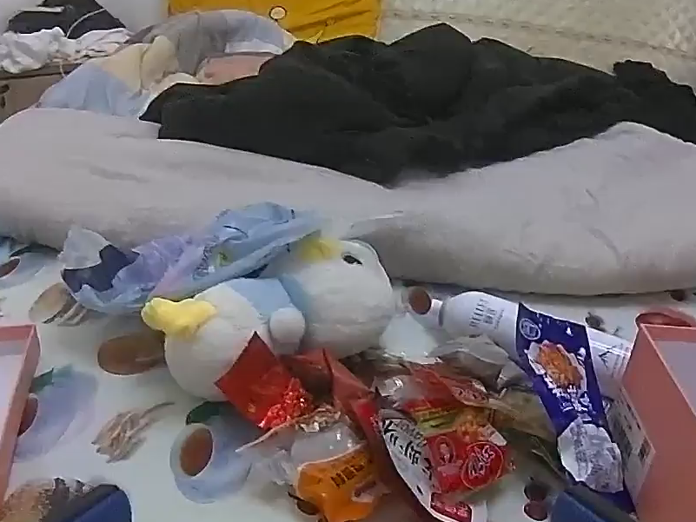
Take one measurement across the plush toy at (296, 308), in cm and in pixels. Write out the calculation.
Real size ≈ 21.2 cm
Edges: (166, 360), (386, 273)
Size in the image = √((386 - 166)² + (360 - 273)²) = 237 px
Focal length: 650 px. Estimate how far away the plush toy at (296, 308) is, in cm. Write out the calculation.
Distance = focal length × real size / size in the image = 650 × 21.2 / 237 = 58.1 cm
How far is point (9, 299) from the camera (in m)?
0.66
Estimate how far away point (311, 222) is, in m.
0.56
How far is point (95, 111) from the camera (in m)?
1.16
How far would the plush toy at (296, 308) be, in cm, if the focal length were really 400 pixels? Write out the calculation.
Distance = focal length × real size / size in the image = 400 × 21.2 / 237 = 35.8 cm
